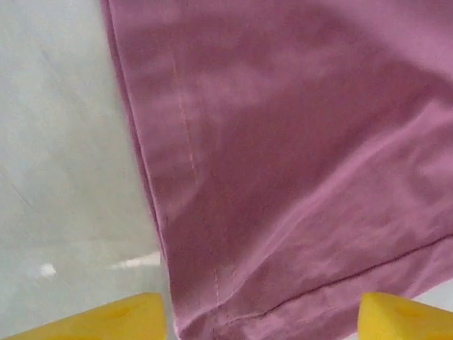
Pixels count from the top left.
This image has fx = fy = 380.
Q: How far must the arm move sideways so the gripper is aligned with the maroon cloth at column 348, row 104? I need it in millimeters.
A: 33 millimeters to the right, more or less.
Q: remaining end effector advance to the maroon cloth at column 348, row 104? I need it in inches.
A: Approximately 2.7 inches.
